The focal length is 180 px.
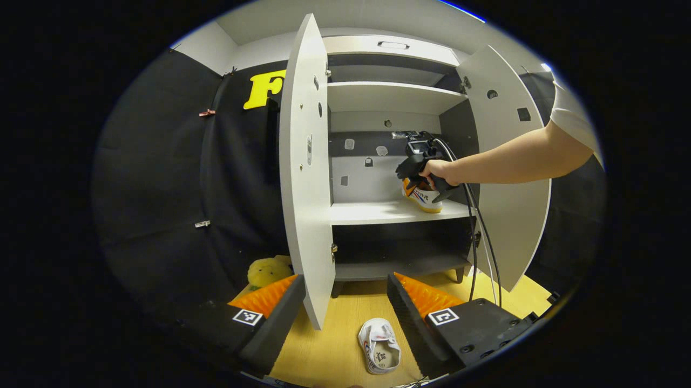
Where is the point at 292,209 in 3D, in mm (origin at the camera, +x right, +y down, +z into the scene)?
(-62, 20, 197)

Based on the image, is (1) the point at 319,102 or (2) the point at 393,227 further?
(2) the point at 393,227

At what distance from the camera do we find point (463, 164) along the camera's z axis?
27.0cm

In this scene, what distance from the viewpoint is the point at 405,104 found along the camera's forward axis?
575 mm

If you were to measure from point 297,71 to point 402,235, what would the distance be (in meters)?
0.74

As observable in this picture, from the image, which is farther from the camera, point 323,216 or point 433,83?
point 433,83

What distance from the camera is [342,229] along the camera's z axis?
716 mm

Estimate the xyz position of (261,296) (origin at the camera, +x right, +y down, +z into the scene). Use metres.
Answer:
(-0.063, 0.088, 0.098)

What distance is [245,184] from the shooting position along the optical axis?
0.79 metres

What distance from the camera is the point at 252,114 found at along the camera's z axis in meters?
0.76

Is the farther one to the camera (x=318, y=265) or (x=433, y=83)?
(x=433, y=83)

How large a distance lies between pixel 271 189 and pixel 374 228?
537 mm

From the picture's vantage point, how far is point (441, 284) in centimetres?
47.2

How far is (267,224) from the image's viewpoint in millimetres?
822

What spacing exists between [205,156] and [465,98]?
4.122 ft

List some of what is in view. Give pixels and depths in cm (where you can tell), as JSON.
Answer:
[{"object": "yellow plush toy", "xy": [267, 271], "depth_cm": 50.3}, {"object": "white shoe cabinet", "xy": [388, 97], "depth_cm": 52.4}, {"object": "wooden floor", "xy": [334, 355]}]

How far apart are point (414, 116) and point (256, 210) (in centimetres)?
92.9

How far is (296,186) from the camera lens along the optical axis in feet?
0.68
